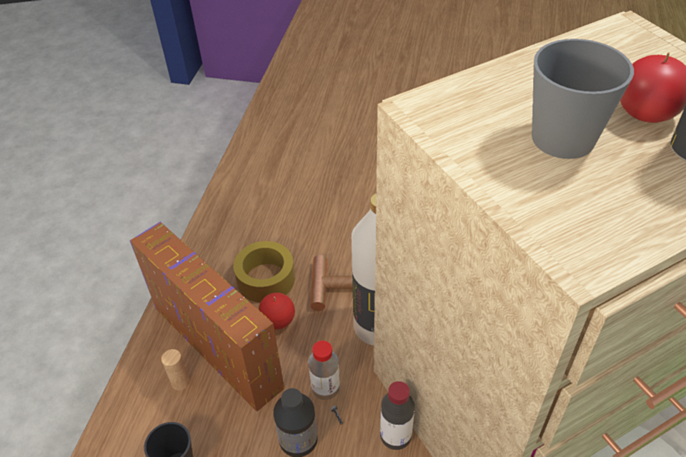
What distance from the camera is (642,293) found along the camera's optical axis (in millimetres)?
578

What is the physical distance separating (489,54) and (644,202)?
1226mm

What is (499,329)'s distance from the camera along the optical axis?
0.685 m

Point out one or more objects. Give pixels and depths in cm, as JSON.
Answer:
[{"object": "box", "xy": [211, 315], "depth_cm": 99.4}, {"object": "bottle", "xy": [324, 371], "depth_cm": 104.4}]

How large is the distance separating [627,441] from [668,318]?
0.443 meters

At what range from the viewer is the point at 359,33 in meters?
1.856

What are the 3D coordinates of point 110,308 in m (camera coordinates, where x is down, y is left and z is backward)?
(0.247, 0.714, -2.087)

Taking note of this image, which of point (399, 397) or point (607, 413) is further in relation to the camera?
point (399, 397)

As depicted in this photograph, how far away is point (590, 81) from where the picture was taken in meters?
0.672

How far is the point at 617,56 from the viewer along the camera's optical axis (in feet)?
2.100

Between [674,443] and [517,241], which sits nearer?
[517,241]

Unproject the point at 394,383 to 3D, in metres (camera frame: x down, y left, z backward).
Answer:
(0.220, -0.074, -0.968)

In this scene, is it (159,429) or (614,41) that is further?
(159,429)

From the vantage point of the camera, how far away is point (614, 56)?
64.2 cm

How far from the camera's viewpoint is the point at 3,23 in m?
3.258

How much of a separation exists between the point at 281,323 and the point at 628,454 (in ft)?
1.905

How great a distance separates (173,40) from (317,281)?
182.4 cm

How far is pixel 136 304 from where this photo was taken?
209.5cm
